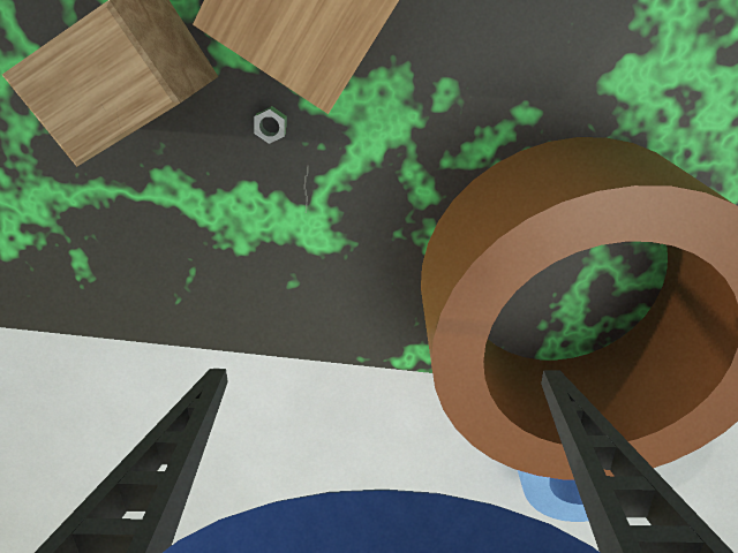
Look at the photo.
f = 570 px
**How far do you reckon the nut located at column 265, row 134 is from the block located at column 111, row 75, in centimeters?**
~5.5 cm

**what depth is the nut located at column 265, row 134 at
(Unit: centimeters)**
~18.7 cm

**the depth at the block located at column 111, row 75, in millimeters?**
~141 mm

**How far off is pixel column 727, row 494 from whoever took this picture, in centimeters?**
~27.2 cm

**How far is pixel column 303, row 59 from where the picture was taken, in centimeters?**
~14.2 cm

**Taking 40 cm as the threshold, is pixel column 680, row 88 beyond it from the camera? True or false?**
false

